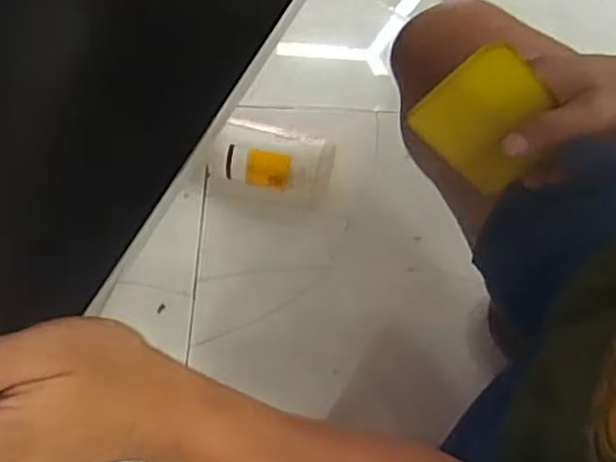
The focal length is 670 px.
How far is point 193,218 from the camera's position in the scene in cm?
91.0

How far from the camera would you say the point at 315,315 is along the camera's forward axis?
0.895 metres

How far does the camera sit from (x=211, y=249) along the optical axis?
2.977 ft

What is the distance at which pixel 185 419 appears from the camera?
31.1 centimetres

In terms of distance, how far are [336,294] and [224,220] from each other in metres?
0.183

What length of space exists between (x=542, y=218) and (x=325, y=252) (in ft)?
1.288

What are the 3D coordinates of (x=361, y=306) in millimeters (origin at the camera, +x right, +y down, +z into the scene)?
(72, 102, 895)

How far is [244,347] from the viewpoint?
2.894 ft

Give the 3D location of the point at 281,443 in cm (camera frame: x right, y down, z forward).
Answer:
(-1.3, 10.5, 32.8)

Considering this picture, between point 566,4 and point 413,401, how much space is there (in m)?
0.638

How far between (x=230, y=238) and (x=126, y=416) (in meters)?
0.623

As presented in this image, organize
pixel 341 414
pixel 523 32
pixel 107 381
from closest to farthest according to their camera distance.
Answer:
1. pixel 107 381
2. pixel 523 32
3. pixel 341 414

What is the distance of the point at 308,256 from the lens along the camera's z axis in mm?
911

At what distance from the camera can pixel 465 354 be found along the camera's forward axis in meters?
0.875

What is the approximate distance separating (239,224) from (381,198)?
19.8 cm

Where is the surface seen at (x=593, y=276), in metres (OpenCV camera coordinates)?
(0.235, 0.038, 0.550)

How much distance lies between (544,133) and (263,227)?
1.772 ft

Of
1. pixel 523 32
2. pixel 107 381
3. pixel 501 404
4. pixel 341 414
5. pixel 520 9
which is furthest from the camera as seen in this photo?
pixel 520 9

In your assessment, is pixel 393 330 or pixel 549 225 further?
pixel 393 330

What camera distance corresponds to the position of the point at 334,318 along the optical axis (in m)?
0.893

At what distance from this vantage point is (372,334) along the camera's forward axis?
0.885 metres

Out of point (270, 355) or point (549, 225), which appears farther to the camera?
point (270, 355)
